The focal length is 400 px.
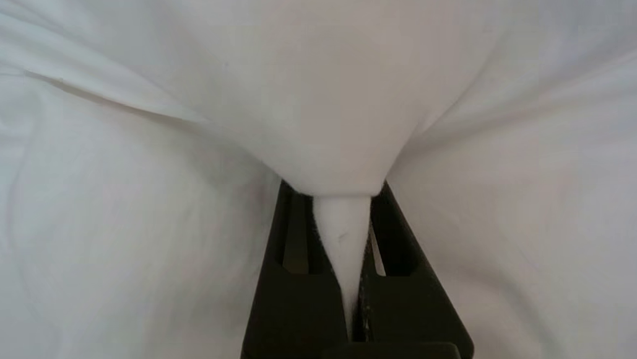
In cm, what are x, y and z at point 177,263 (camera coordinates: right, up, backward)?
(-5.0, -3.0, -13.8)

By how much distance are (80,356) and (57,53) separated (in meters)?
0.11

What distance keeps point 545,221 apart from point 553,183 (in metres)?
0.01

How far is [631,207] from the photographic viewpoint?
0.13m

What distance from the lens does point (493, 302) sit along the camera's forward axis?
0.13 meters

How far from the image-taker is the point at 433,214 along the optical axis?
13.6 cm

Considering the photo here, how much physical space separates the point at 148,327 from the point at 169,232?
0.03 m

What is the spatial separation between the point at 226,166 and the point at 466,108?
8.4 cm

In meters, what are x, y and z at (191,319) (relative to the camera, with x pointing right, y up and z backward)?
(-0.045, -0.049, -0.138)

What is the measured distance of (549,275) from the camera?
0.13 metres

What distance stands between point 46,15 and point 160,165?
0.217ft

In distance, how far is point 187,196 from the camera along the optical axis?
0.14m

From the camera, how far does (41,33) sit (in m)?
0.14

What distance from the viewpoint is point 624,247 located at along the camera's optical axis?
134mm

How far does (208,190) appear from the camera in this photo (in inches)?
5.51

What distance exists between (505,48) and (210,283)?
0.13 metres

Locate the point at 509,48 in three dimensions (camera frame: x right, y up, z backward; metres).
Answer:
(0.061, 0.042, -0.128)

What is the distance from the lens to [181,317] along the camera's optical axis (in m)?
0.14
